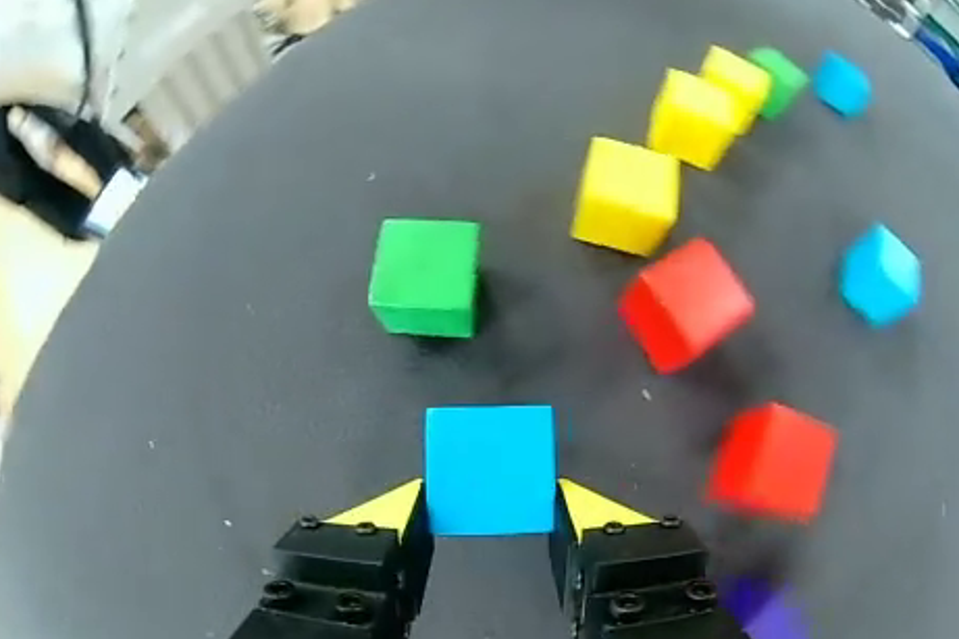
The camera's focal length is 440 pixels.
Turn the picture a full 360 degrees. Is the red cube at 685,300 now to the left or right of the green cube at 425,263?
Right

Which vertical edge of the picture, left or right, is nearest to the yellow cube at 629,196?
Right

If you crop this photo from the bottom edge upward, is the yellow cube at 629,196 the last of the two to be cut away, compared with the gripped blue cube at 489,465?
Yes

After a quarter turn counterclockwise, is the green cube at 425,263 below or above the yellow cube at 629,196?
Below

To drag the red cube at 685,300 toward the centre of the photo, which way should it be pulled, right or left?
Left

